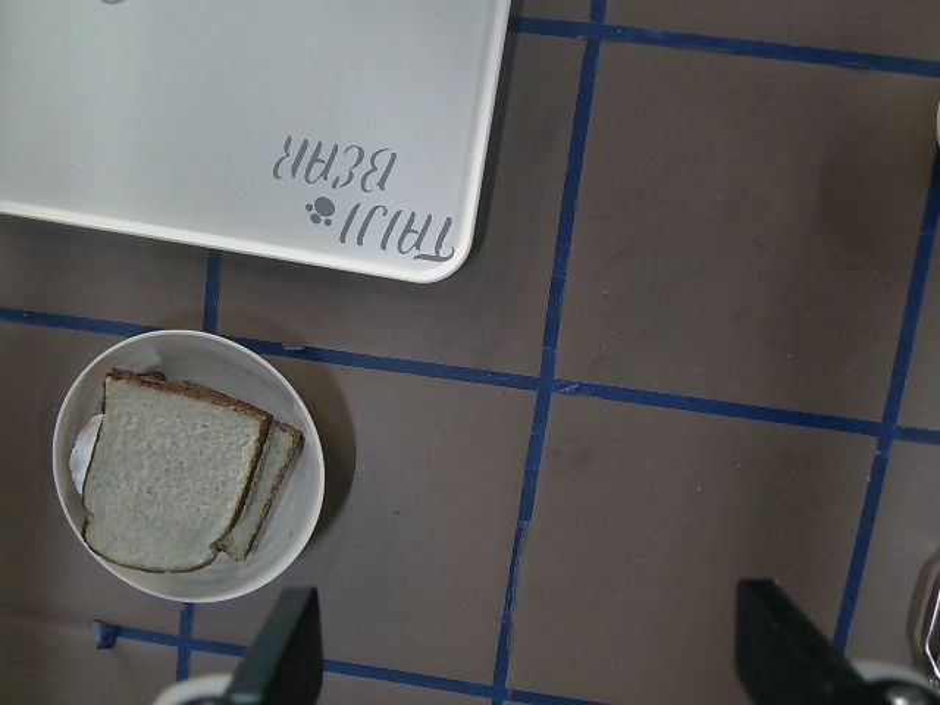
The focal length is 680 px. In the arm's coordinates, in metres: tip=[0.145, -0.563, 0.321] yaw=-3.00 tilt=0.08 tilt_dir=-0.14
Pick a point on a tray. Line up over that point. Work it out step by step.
Tray: pixel (298, 131)
Spot straight below the gripper: (526, 401)
Error right in the image ~ -0.154 m
Error up in the image ~ 0.192 m
Image right, in the arm's axes = (cos(yaw), sin(yaw)) = (cos(-3.00), sin(-3.00)) = (-0.990, -0.141)
Image up, in the arm's axes = (-sin(yaw), cos(yaw)) = (0.141, -0.990)
Move = error right * image right + error up * image up = -0.154 * (-0.990, -0.141) + 0.192 * (0.141, -0.990) = (0.180, -0.168) m
New position = tip + move = (0.145, -0.563) + (0.180, -0.168) = (0.325, -0.731) m
Length of the move = sqrt(0.180**2 + (-0.168)**2) = 0.246 m
Lined up before moving (within 0.02 m)? 0.246 >= 0.02, so no
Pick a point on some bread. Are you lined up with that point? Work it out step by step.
Bread: pixel (178, 444)
Spot straight below the gripper: (526, 401)
Error right in the image ~ -0.238 m
Error up in the image ~ -0.022 m
Image right, in the arm's axes = (cos(yaw), sin(yaw)) = (cos(-3.00), sin(-3.00)) = (-0.990, -0.141)
Image up, in the arm's axes = (-sin(yaw), cos(yaw)) = (0.141, -0.990)
Move = error right * image right + error up * image up = -0.238 * (-0.990, -0.141) + (-0.022) * (0.141, -0.990) = (0.233, 0.055) m
New position = tip + move = (0.145, -0.563) + (0.233, 0.055) = (0.378, -0.508) m
Length of the move = sqrt(0.233**2 + 0.055**2) = 0.239 m
Lined up (within 0.02 m)? 0.239 >= 0.02, so no
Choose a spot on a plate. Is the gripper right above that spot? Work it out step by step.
Plate: pixel (194, 356)
Spot straight below the gripper: (526, 401)
Error right in the image ~ -0.236 m
Error up in the image ~ 0.038 m
Image right, in the arm's axes = (cos(yaw), sin(yaw)) = (cos(-3.00), sin(-3.00)) = (-0.990, -0.141)
Image up, in the arm's axes = (-sin(yaw), cos(yaw)) = (0.141, -0.990)
Move = error right * image right + error up * image up = -0.236 * (-0.990, -0.141) + 0.038 * (0.141, -0.990) = (0.239, -0.004) m
New position = tip + move = (0.145, -0.563) + (0.239, -0.004) = (0.384, -0.567) m
Length of the move = sqrt(0.239**2 + (-0.004)**2) = 0.239 m
Lined up (within 0.02 m)? 0.239 >= 0.02, so no
